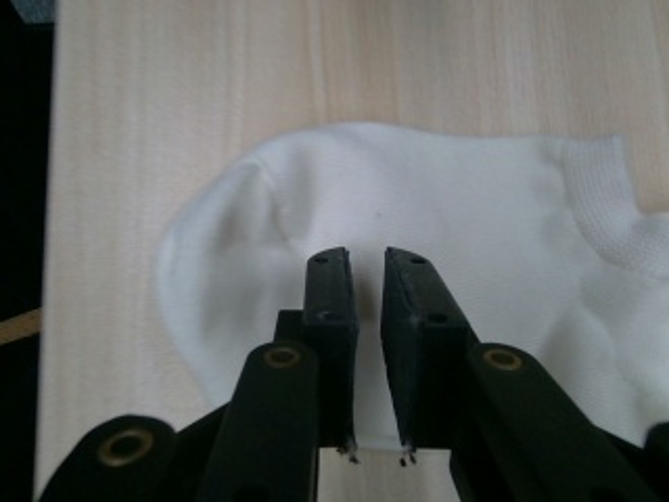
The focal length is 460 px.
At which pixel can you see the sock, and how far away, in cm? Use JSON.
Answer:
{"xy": [504, 241], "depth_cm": 13.4}

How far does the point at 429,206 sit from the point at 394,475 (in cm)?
7.6

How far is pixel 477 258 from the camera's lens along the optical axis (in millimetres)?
133

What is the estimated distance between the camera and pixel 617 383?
128 millimetres

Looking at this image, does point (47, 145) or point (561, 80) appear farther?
point (47, 145)

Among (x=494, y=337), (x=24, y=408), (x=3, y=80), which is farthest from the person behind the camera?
(x=3, y=80)

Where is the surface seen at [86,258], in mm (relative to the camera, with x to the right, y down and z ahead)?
(-73, 2, 131)

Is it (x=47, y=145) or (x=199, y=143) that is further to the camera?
(x=47, y=145)

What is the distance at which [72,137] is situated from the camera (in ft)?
0.450

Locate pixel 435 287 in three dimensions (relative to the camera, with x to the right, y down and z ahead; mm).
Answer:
(18, 7, 83)

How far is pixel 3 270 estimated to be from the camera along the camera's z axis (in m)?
0.224

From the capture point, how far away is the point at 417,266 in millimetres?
91

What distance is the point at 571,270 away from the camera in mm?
133

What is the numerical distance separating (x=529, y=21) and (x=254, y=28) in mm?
88

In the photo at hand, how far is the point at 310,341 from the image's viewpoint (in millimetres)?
73

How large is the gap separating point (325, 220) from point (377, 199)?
0.84 inches

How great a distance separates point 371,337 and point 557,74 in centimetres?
10.2

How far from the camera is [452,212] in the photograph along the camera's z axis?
13.5 centimetres
